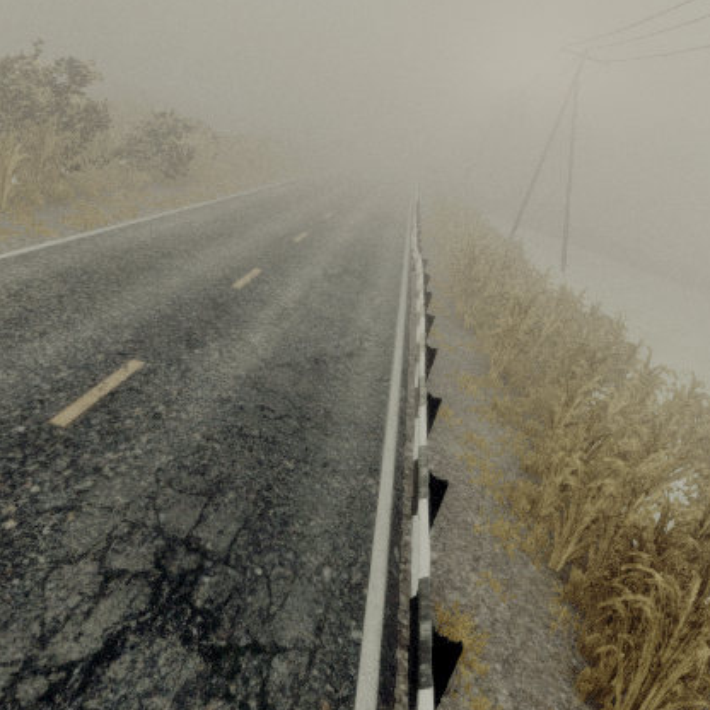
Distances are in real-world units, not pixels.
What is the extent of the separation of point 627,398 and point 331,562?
24.3 ft

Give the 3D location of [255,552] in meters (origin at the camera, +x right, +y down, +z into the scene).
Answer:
(-0.90, 1.78, 5.39)

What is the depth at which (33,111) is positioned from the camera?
15336 millimetres

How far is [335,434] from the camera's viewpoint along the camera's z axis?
764cm

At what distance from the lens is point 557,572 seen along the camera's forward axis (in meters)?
6.69

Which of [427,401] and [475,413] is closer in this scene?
[427,401]

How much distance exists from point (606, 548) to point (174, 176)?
63.7ft

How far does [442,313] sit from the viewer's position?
1538 centimetres

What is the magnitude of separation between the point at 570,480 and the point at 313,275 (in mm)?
9203

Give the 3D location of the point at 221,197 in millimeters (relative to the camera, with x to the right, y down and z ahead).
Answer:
(-5160, -6225, 21118)

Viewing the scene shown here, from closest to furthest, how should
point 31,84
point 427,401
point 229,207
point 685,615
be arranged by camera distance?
point 685,615, point 427,401, point 31,84, point 229,207

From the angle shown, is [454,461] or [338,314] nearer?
[454,461]

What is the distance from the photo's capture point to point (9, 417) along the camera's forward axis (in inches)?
237

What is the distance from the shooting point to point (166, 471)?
5957 mm

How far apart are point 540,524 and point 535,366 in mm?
7673

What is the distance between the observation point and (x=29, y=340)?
7.48 meters

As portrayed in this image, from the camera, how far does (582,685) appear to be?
5.12m

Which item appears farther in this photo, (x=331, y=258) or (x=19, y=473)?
(x=331, y=258)

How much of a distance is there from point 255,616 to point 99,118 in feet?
52.2

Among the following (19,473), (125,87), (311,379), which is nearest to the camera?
(19,473)
